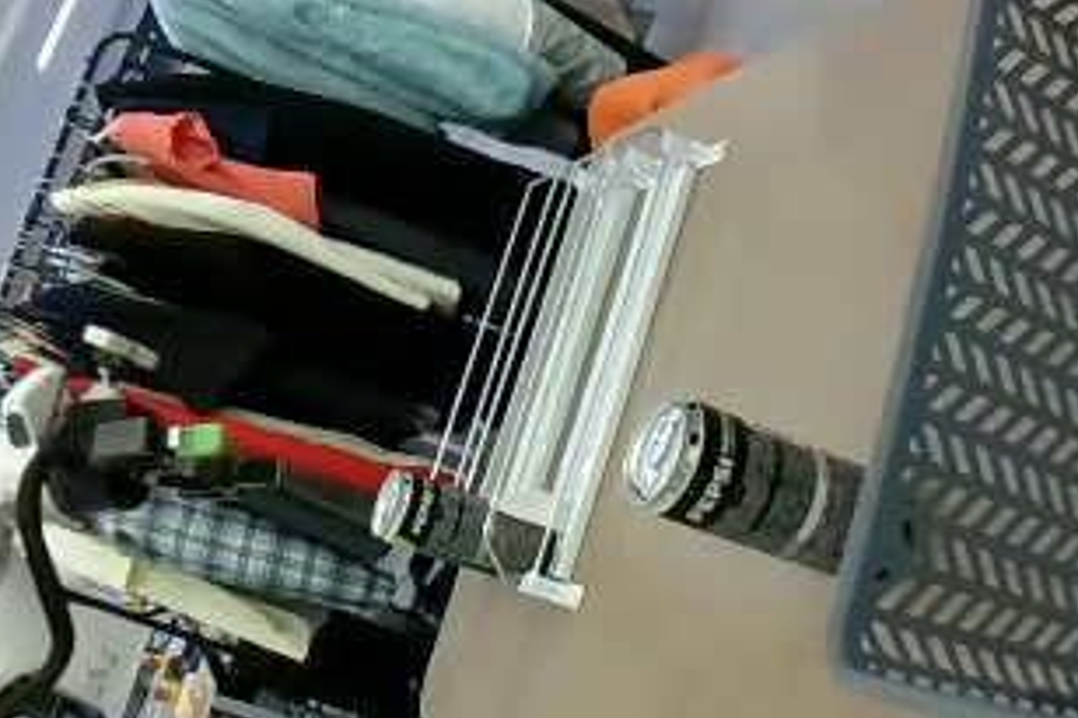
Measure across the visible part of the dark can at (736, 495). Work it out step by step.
True size ≈ 5.1 cm
Opposite edges: (723, 536), (759, 430)
Size in the image = √((759 − 723)² + (536 − 430)²) = 112 px
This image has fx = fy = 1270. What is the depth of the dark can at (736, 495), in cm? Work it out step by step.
Depth = focal length × true size / size in the image = 1270 × 5.1 / 112 = 57.8 cm
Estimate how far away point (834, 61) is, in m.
0.833
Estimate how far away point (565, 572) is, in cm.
95.0
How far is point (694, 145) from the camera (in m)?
0.995
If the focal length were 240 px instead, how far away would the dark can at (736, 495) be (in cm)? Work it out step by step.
Depth = focal length × true size / size in the image = 240 × 5.1 / 112 = 10.9 cm
